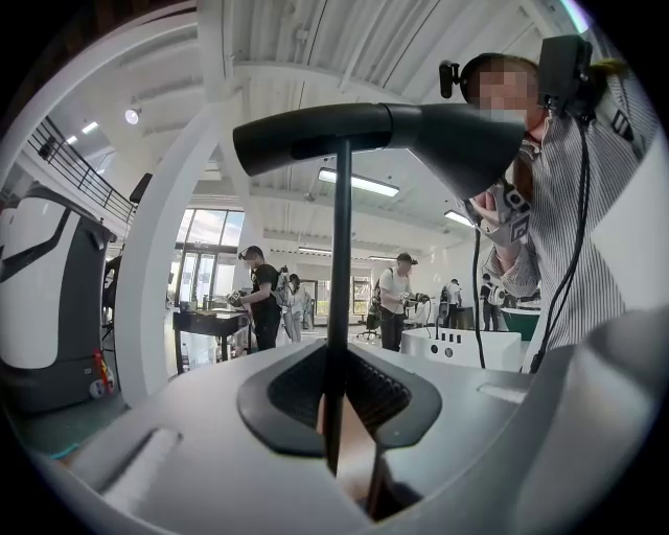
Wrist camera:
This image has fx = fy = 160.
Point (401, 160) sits 1.89 metres from the camera.
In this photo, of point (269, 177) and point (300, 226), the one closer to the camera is point (269, 177).
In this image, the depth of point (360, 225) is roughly 3.84 metres.
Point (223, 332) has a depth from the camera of 1.04 metres.
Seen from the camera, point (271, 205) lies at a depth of 3.02 metres.
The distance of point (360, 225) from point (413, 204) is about 1.37 metres.
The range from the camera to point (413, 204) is 2.88 metres.
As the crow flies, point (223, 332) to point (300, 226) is 3.31 metres.
